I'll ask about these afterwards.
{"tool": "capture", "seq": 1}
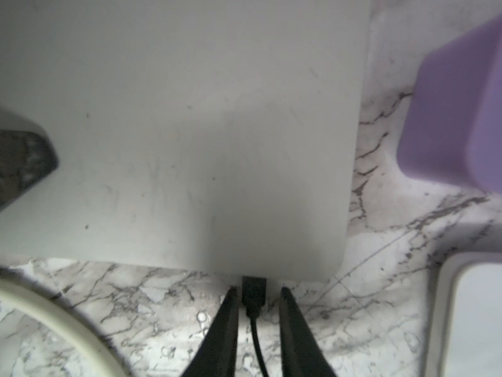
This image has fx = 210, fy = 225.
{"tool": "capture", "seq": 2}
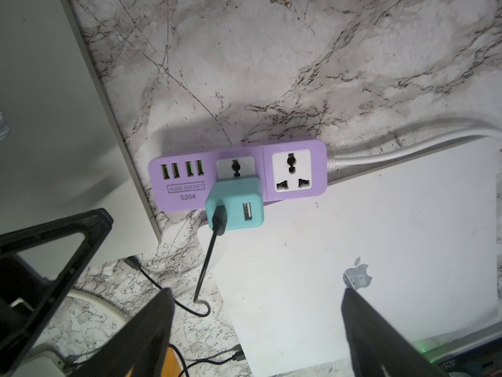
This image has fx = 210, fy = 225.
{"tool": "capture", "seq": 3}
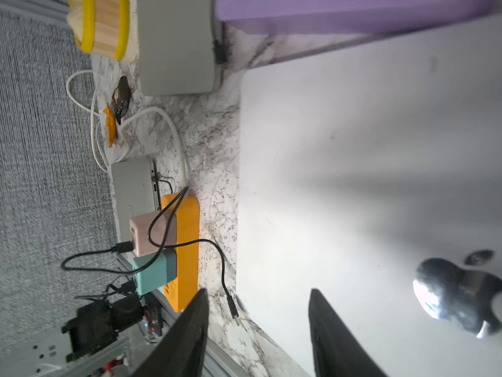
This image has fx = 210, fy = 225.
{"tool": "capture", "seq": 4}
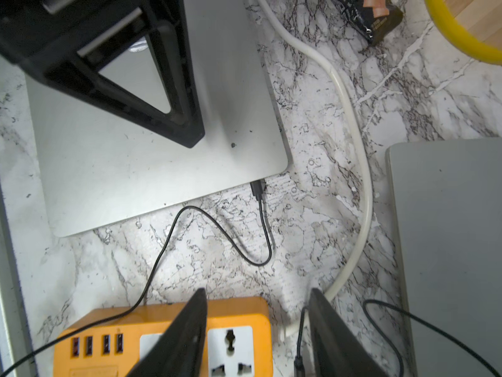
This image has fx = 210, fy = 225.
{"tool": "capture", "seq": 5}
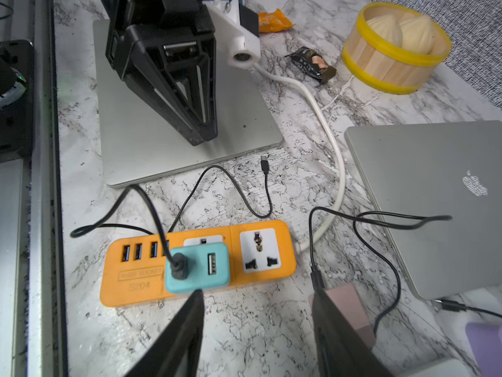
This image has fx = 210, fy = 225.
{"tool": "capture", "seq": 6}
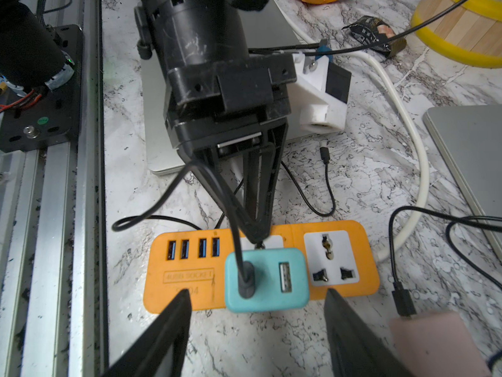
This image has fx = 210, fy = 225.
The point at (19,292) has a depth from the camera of 17.2 centimetres.
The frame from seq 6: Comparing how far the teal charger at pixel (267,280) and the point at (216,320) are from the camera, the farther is the point at (216,320).
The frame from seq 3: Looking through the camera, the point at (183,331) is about 7.2 centimetres away.
